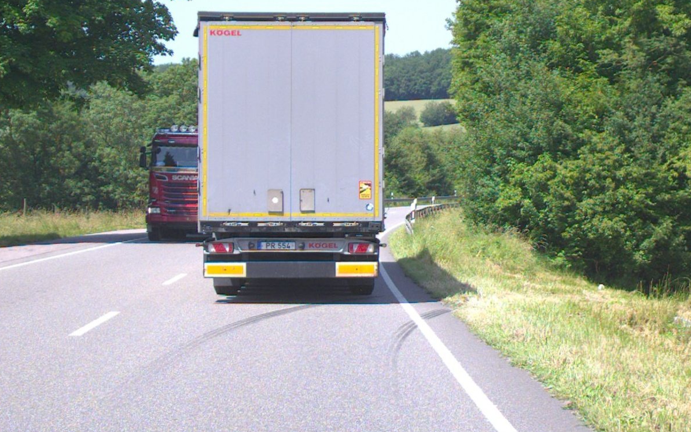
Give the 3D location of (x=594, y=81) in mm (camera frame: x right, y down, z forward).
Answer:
(6875, -3672, 54740)

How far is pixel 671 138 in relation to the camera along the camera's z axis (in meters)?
52.0

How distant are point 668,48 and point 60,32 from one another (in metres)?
19.0

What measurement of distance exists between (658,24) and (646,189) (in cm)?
537

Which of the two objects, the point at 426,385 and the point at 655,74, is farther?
the point at 655,74

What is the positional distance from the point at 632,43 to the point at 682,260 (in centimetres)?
617

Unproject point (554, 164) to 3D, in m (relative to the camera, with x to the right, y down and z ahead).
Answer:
(5.50, -1.36, 52.38)

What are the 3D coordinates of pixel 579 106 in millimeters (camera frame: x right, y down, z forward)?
(6251, -2910, 53090)

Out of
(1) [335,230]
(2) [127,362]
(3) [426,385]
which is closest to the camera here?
(3) [426,385]

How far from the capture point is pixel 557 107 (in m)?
52.8

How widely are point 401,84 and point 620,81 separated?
28.7 m

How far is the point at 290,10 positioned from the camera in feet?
85.4

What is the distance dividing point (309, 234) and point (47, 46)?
100 feet

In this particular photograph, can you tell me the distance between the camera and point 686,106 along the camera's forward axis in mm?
52238

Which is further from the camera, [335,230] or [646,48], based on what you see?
[646,48]

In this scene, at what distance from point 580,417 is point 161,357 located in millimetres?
5670

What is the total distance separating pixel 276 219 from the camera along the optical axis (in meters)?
26.1

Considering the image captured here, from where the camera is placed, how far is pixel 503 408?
45.7ft

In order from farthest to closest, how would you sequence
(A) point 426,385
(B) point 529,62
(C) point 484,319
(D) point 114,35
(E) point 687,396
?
(D) point 114,35 > (B) point 529,62 > (C) point 484,319 > (A) point 426,385 > (E) point 687,396

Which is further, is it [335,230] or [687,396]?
[335,230]

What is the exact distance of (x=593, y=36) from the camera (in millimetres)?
54821

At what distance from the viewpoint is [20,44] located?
57.1 m

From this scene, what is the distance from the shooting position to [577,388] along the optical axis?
14.8 meters
